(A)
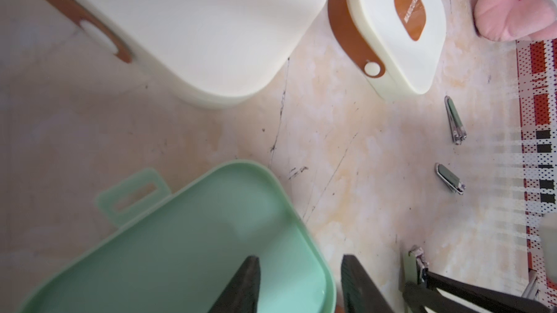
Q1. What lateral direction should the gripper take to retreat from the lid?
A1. Left.

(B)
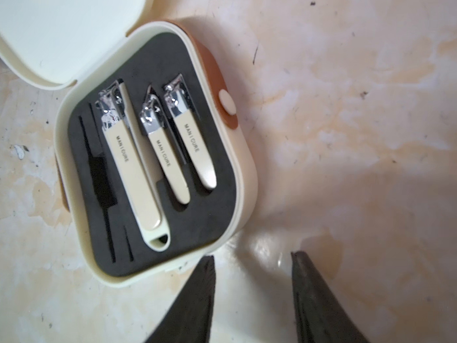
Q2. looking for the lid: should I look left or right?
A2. Left.

